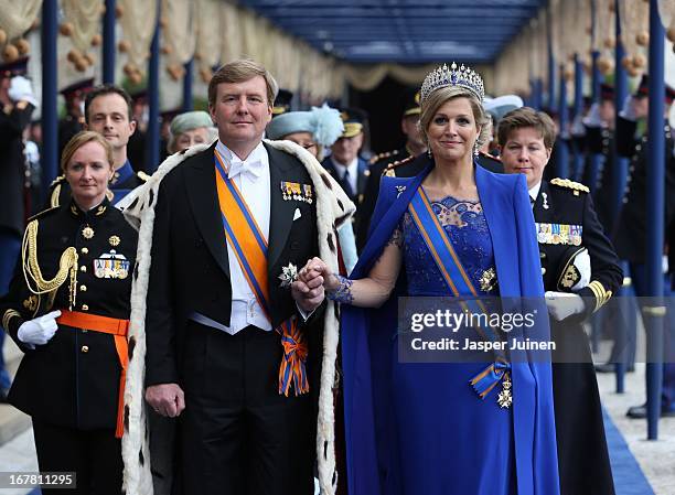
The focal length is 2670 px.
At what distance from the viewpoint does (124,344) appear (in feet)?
30.0

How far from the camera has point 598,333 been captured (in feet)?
70.4

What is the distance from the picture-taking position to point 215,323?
787 cm

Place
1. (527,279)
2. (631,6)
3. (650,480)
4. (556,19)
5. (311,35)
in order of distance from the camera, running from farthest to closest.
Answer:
(311,35) > (556,19) > (631,6) > (650,480) > (527,279)

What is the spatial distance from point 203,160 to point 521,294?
108cm

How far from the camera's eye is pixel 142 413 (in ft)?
26.8

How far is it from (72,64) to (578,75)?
11.2m

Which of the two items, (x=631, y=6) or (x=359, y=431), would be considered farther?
(x=631, y=6)

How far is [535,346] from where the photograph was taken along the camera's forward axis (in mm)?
7957

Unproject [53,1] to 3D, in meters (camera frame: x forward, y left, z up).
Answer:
(16.27, 1.73, 1.50)

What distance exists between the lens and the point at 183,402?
26.0 ft

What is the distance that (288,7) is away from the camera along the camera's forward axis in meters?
42.4

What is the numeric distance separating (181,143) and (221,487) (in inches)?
215

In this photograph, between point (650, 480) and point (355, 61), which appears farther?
point (355, 61)

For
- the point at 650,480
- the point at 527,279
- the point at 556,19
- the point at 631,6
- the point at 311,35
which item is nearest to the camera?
the point at 527,279

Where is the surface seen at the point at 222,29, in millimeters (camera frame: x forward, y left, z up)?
(33719, 1456, 2759)

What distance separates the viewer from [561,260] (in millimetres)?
9125

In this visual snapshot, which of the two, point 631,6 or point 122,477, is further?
point 631,6

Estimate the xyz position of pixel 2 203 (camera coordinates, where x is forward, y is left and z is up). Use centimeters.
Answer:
(1602, 201, 26)

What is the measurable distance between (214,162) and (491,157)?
3595 mm

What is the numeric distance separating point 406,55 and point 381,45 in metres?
5.05

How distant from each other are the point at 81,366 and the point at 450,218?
1.64m

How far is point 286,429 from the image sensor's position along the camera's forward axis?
8031mm
